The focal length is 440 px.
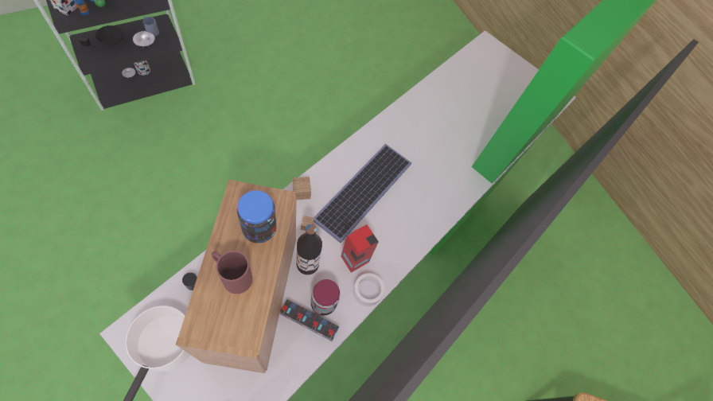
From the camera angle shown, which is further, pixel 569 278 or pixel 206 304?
pixel 569 278

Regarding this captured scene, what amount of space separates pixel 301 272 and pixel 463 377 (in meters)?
1.197

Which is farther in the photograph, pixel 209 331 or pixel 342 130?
pixel 342 130

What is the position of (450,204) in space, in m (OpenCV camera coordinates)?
(0.350, 0.016, 1.648)

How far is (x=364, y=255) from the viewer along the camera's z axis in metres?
1.378

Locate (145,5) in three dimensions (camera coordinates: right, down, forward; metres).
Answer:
(-1.076, -0.995, 2.244)

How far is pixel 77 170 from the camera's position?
7.890 ft

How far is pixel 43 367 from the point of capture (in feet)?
6.447

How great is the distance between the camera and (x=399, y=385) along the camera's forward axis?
3.264 feet

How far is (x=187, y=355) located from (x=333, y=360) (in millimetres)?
994

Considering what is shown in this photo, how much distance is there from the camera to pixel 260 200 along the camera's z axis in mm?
1031

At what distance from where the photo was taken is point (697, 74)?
2.085 meters

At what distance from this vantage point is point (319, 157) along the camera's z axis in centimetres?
264.0

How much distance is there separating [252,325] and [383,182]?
783 millimetres

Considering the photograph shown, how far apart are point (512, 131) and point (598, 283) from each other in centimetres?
150.4

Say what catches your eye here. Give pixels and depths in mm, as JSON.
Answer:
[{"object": "jar", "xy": [325, 297], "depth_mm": 1303}, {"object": "mug", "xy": [233, 270], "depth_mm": 1080}, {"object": "box", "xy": [309, 320], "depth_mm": 1359}]

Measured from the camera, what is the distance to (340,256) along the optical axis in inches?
59.02

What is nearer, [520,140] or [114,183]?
[520,140]
